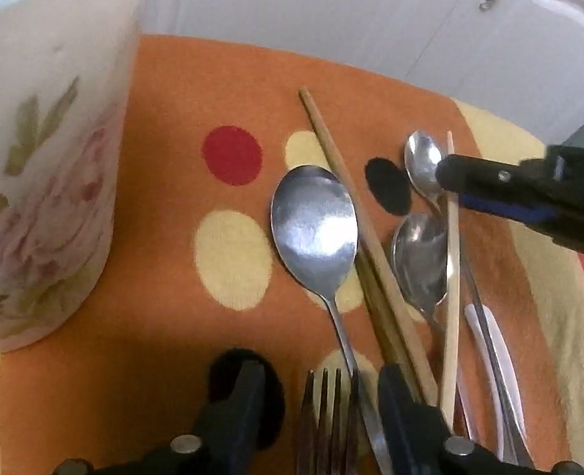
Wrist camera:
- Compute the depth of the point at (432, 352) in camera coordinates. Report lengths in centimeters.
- Approximately 14.9 cm.
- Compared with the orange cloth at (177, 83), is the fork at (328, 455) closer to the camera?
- Yes.
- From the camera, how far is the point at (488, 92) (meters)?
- Approximately 0.586 m.
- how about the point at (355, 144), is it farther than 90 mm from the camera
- Yes.
